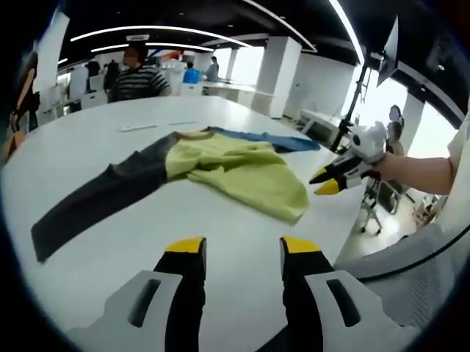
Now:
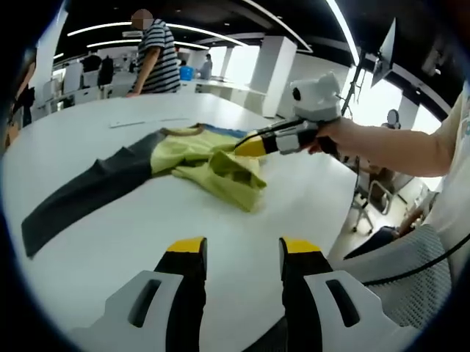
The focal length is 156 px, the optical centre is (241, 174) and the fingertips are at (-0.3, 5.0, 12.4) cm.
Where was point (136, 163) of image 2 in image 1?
[150, 167]
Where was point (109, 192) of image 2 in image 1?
[124, 197]
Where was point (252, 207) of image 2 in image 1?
[268, 209]
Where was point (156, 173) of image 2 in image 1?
[171, 177]
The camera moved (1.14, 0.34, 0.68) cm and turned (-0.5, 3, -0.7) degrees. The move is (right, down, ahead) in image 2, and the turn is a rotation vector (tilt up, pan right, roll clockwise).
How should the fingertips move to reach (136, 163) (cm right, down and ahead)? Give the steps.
In image 1: (150, 167)
Lens distortion: too large to triangulate
Estimated depth ≈ 23.4 cm
Right of the camera ≈ -19.0 cm
Down from the camera ≈ -2.0 cm
From the fingertips = (right, down, depth) − fingertips = (-19.0, -2.0, 23.4) − (-0.3, 5.0, 12.4) = (-18.7, -7.0, 11.0) cm
Would the fingertips close on that exact spot? no
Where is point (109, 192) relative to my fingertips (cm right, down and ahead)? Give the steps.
In image 1: (124, 197)
Lens distortion: too large to triangulate
Estimated depth ≈ 16.8 cm
Right of the camera ≈ -19.5 cm
Down from the camera ≈ 2.7 cm
From the fingertips = (right, down, depth) − fingertips = (-19.5, 2.7, 16.8) − (-0.3, 5.0, 12.4) = (-19.2, -2.3, 4.4) cm
Would the fingertips close on that exact spot? no
